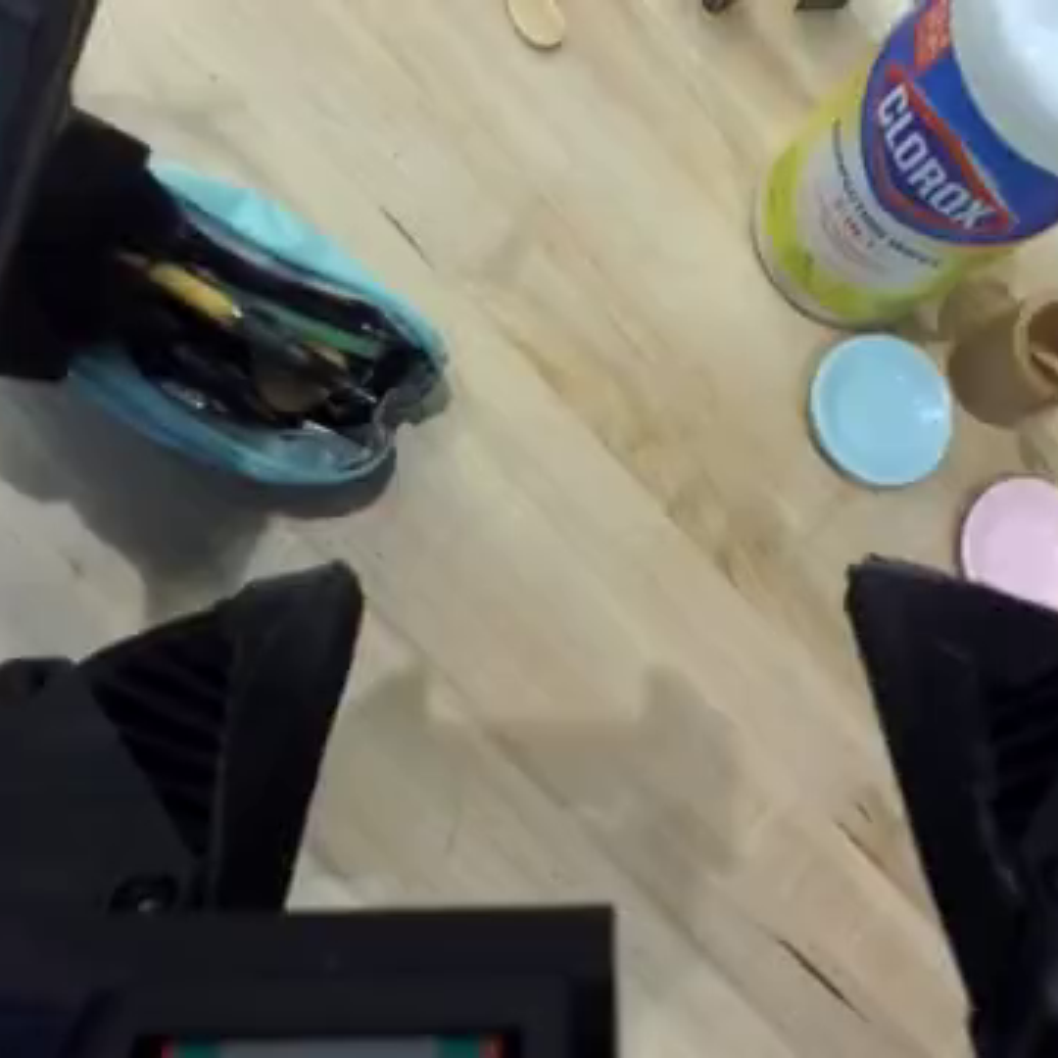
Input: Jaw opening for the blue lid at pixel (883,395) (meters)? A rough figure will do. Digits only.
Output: 0.07
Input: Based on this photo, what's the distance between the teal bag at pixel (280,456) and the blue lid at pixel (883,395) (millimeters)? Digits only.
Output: 306
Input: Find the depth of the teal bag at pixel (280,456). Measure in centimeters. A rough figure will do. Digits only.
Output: 42
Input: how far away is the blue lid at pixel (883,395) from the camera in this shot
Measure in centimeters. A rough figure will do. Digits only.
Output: 56
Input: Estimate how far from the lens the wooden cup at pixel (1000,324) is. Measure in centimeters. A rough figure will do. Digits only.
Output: 54
